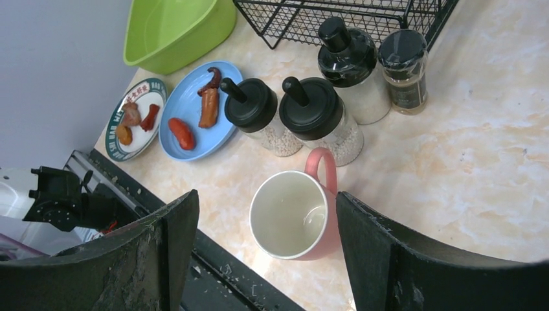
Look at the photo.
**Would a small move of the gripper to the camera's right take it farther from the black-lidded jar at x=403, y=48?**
no

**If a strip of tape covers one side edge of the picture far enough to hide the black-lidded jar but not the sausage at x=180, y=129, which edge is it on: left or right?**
right

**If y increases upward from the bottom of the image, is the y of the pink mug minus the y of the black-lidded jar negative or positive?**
negative

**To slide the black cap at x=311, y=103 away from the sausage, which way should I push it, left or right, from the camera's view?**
right

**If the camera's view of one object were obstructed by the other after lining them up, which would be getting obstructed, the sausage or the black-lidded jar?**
the sausage

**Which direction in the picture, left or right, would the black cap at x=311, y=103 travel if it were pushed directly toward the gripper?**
left

